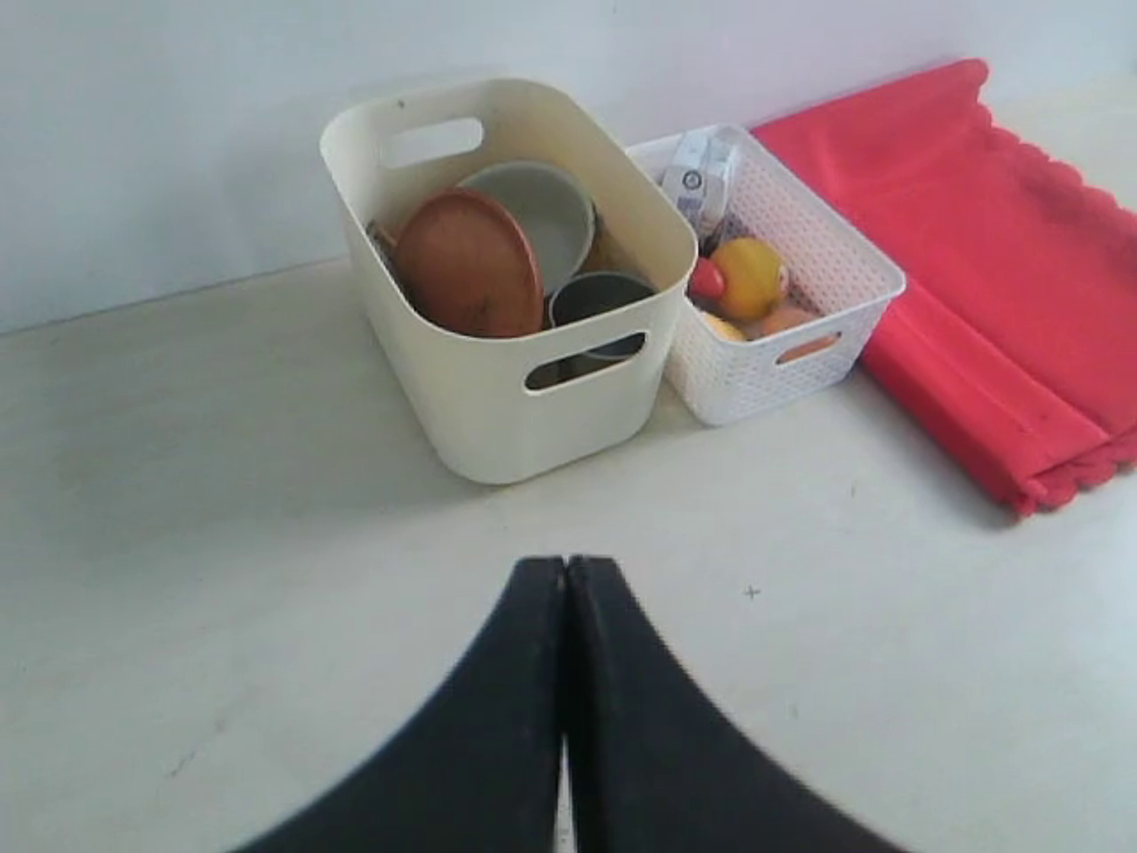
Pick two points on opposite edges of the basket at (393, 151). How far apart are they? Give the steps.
Real size: about 27.4 cm
Edges: (474, 82), (583, 456)
Size in the image = sqrt((583 - 474)^2 + (456 - 82)^2) = 390 px
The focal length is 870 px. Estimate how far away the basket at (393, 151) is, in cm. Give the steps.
Depth = focal length * real size / size in the image = 870 * 27.4 / 390 = 61.1 cm
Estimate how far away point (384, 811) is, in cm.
6.2
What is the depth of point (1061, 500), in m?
0.561
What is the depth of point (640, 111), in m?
0.725
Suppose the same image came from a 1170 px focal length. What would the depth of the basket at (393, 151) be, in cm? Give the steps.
Depth = focal length * real size / size in the image = 1170 * 27.4 / 390 = 82.2 cm
